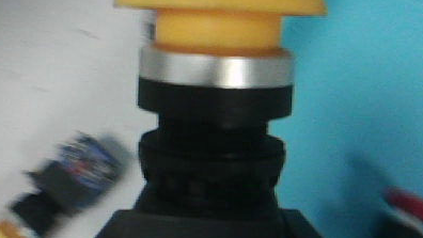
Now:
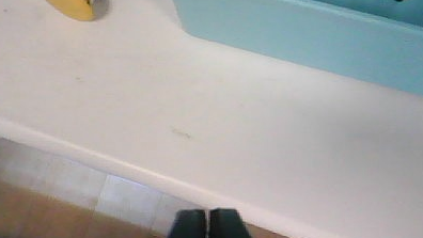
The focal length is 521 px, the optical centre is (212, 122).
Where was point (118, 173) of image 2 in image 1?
out of view
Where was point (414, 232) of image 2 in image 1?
out of view
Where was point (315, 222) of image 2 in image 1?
out of view
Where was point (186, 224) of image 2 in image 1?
on the gripper
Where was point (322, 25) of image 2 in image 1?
out of view
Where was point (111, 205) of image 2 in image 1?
out of view
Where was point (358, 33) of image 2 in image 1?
out of view
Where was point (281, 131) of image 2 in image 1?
out of view
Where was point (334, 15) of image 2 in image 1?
out of view
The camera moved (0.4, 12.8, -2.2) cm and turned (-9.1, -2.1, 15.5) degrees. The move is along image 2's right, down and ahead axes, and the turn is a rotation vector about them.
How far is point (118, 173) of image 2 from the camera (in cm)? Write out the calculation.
In image 1: out of view, so can't triangulate
Estimated depth ≈ 33.7 cm
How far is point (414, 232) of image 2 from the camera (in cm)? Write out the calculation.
In image 1: out of view, so can't triangulate
Estimated depth ≈ 32.1 cm
